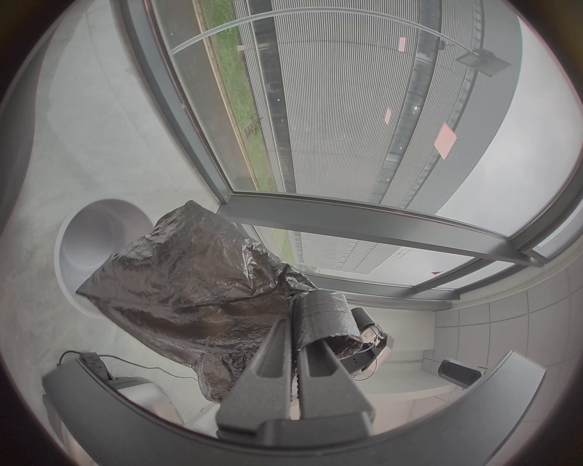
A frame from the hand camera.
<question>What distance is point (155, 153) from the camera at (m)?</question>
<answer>Maybe 0.404 metres.</answer>
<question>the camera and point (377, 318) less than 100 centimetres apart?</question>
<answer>No</answer>
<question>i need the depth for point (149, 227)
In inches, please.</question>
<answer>That's 17.4 inches.</answer>
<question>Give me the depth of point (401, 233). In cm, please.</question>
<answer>65.1 centimetres.</answer>
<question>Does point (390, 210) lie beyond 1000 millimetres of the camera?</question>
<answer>No</answer>
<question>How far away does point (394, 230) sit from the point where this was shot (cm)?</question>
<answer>65.8 centimetres, roughly.</answer>
